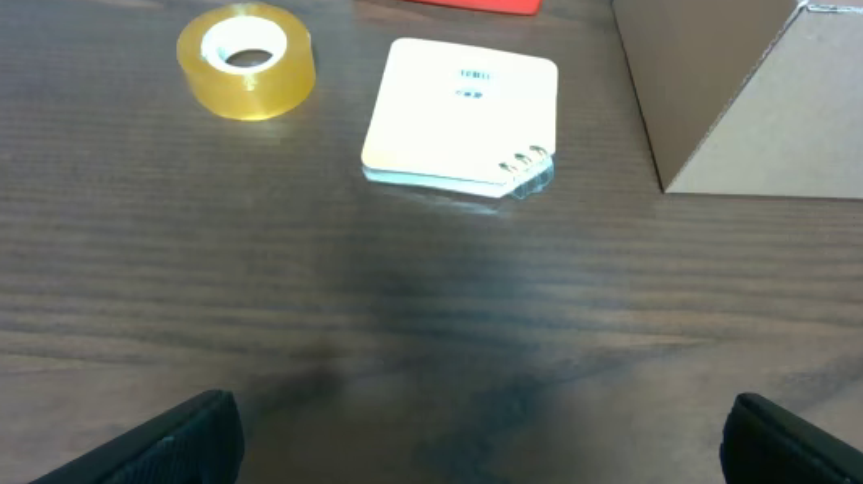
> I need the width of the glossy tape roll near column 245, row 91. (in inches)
2.1
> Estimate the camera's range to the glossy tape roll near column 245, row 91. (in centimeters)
22.2
